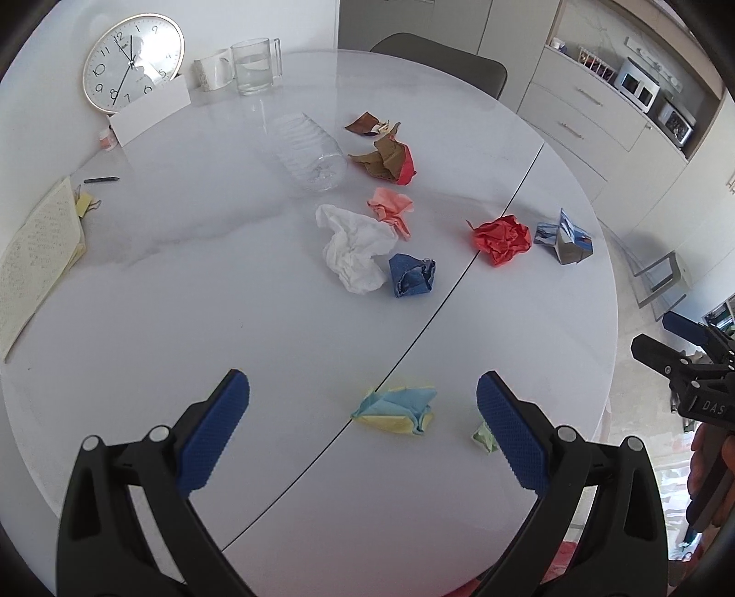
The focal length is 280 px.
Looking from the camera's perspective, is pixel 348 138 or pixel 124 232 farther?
pixel 348 138

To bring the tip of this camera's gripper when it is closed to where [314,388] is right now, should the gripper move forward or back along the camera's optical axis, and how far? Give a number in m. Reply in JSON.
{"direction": "forward", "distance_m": 0.092}

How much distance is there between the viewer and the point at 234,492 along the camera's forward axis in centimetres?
17.5

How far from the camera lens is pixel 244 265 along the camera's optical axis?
0.878 ft

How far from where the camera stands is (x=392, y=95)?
471mm

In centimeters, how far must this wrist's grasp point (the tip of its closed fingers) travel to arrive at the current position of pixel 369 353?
11.0

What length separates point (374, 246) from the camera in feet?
0.91

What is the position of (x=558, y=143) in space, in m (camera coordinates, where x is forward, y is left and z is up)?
(1.360, -1.324, 1.054)

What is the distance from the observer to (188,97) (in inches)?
16.90

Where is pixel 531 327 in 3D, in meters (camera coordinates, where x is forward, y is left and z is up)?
(0.262, -0.180, -0.030)

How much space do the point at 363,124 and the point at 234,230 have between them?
0.26 meters

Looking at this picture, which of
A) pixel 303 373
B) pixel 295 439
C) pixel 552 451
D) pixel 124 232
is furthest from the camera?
pixel 124 232

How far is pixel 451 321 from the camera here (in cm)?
25.8

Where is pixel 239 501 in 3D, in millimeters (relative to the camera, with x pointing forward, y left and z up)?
(172, 101, -165)

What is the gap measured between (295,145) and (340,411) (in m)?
0.30

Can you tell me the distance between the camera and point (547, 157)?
437mm

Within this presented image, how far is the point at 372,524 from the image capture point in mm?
174

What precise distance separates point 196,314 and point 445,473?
0.27 metres

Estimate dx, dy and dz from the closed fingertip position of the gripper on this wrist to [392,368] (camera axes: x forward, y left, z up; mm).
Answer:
(105, -26, -24)

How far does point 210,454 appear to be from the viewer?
73mm

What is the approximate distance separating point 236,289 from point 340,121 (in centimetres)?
33.2

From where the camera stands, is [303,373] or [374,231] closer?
[303,373]

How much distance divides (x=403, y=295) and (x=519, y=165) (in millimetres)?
356

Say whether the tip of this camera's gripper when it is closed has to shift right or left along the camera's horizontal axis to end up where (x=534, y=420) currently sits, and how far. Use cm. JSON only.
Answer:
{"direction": "right", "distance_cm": 5.5}

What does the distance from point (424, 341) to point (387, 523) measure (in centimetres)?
16.4

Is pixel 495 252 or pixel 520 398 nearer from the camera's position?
pixel 520 398

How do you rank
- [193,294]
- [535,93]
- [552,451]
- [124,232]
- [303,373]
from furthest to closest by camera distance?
1. [535,93]
2. [124,232]
3. [193,294]
4. [303,373]
5. [552,451]
